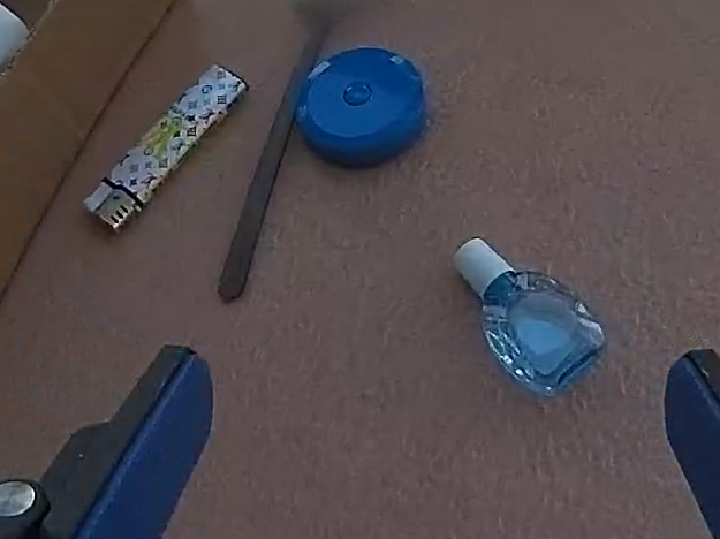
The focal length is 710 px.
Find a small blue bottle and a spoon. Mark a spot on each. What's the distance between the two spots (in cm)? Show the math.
Small blue bottle: at (536, 329), depth ≈ 20.8 cm
Spoon: at (285, 127), depth ≈ 27.3 cm
Gap in the image plane ≈ 11.0 cm
Depth gap = 27.3 − 20.8 = 6.5 cm
Total distance = √(gap in the image plane² + depth gap²) = √(11.0² + 6.5²) = 12.8 cm
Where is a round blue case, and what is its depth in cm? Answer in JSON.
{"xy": [362, 103], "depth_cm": 26.2}
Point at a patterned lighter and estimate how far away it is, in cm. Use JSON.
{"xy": [168, 151], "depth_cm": 26.6}
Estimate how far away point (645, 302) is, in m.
0.221
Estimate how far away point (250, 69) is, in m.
0.296
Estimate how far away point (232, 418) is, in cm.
21.6
